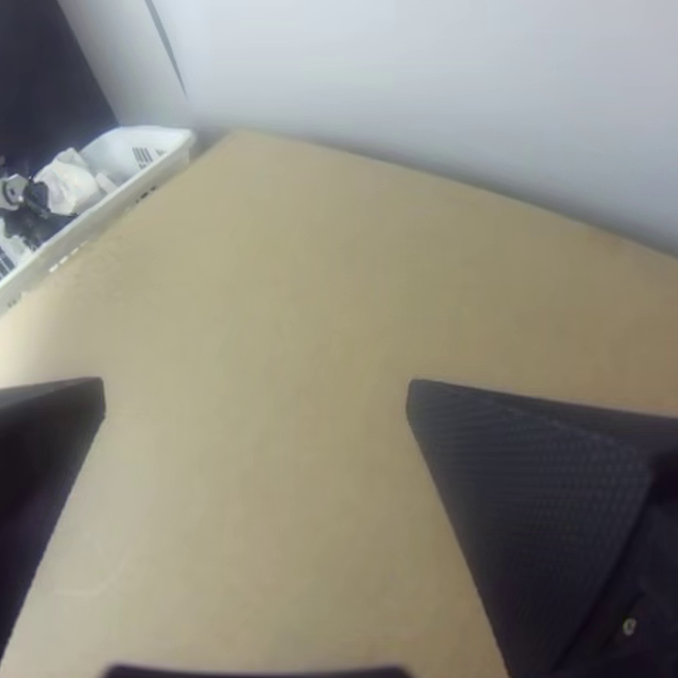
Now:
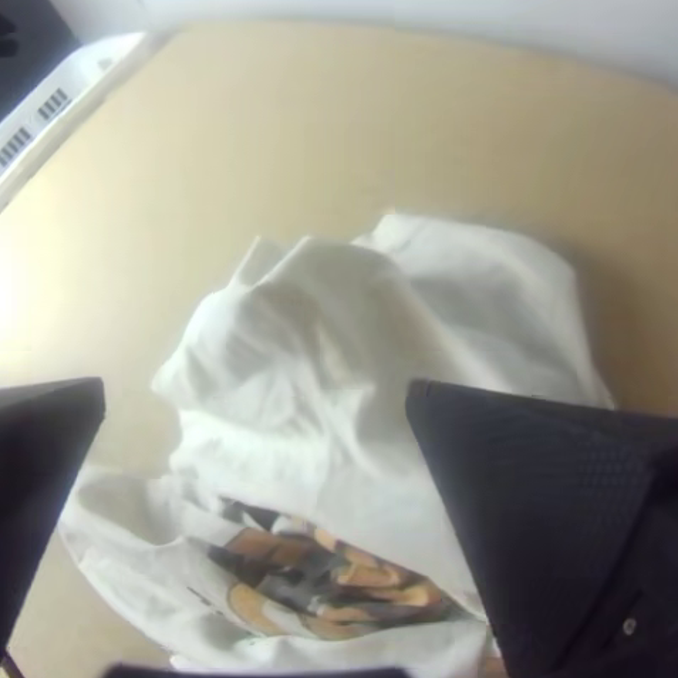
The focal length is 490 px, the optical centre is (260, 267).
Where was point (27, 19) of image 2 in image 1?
[61, 77]
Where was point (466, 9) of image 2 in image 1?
[529, 163]
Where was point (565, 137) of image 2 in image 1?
[622, 333]
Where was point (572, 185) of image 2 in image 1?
[624, 389]
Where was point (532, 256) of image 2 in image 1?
hidden
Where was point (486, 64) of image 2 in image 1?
[550, 238]
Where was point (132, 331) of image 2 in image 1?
[157, 486]
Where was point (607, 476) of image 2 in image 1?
on the gripper
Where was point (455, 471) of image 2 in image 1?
on the gripper
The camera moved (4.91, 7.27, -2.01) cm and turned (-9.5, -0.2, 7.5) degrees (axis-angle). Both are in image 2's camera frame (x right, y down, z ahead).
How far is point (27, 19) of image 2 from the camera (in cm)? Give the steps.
Same point in image 1: (61, 77)
Lens distortion: too large to triangulate
Estimated depth ≈ 134.1 cm
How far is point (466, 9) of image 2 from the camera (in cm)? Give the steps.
Same point in image 1: (529, 163)
Lens distortion: too large to triangulate
Estimated depth ≈ 53.1 cm
